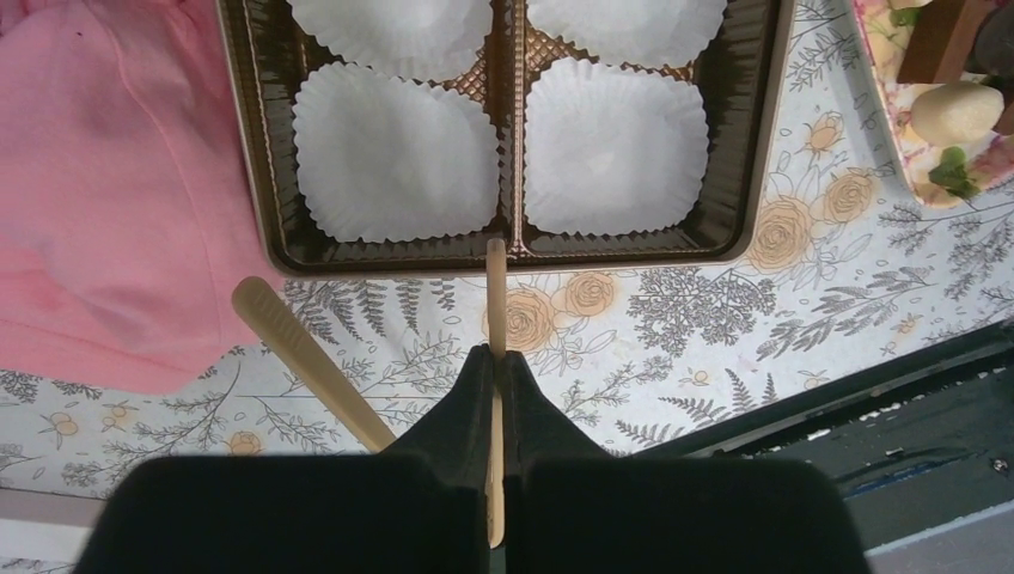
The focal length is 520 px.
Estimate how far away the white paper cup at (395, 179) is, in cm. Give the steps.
Real span ≈ 7.2 cm
Endpoints: (395, 79), (395, 240)
Span in pixels = 240 − 79 = 161 px
Depth = focal length × real span / span in pixels = 520 × 7.2 / 161 = 23.3 cm
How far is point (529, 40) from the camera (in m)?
0.213
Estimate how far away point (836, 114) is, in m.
0.255
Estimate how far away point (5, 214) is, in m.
0.156
